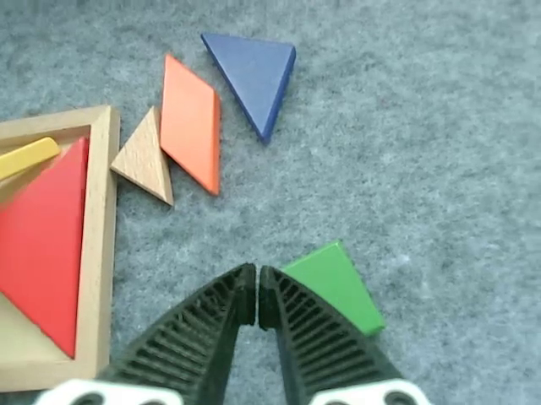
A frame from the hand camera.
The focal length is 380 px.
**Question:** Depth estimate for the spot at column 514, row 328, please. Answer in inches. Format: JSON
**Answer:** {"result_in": 5.3}

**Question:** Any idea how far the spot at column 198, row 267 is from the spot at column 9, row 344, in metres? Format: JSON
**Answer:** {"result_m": 0.084}

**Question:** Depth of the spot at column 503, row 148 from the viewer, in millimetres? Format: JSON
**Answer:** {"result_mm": 153}

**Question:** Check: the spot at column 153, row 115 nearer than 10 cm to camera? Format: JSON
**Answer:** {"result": false}

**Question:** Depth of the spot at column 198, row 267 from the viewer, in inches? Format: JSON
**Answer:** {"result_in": 6.2}

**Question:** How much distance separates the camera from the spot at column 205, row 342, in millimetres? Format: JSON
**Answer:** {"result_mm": 91}

